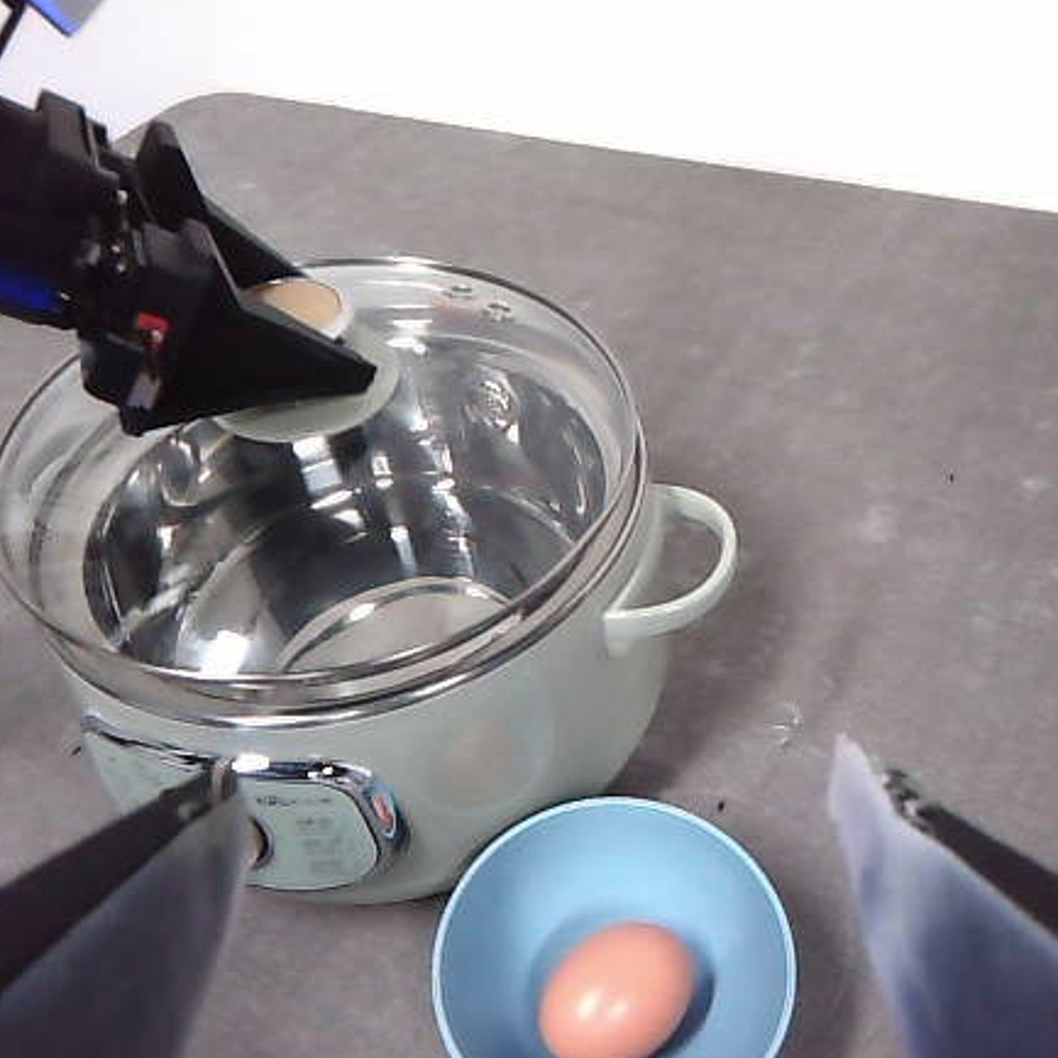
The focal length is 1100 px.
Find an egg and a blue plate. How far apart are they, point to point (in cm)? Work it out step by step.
Egg: pixel (616, 993), depth ≈ 37.5 cm
Blue plate: pixel (485, 963), depth ≈ 39.6 cm
Difference across the image ≈ 4.6 cm
Depth difference = 39.6 - 37.5 = 2.1 cm
Straight-line distance = √(difference across the image² + depth difference²) = √(4.6² + 2.1²) = 5.1 cm
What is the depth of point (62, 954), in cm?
8.7
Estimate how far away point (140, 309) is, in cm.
33.5
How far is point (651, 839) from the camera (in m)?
0.409
